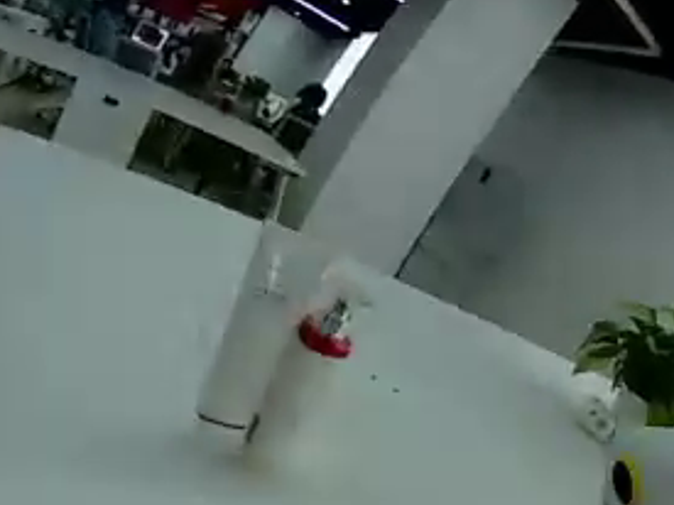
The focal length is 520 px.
(1) Could you estimate how far the spot at pixel (x=270, y=69) is from the camera?
Solution: roughly 20.0 feet
(2) Find the depth of the spot at pixel (x=111, y=37).
Solution: roughly 11.1 feet
(3) Given 3 feet, is the spot at pixel (x=219, y=454) nearer the camera than that? Reply YES or NO.
Solution: YES
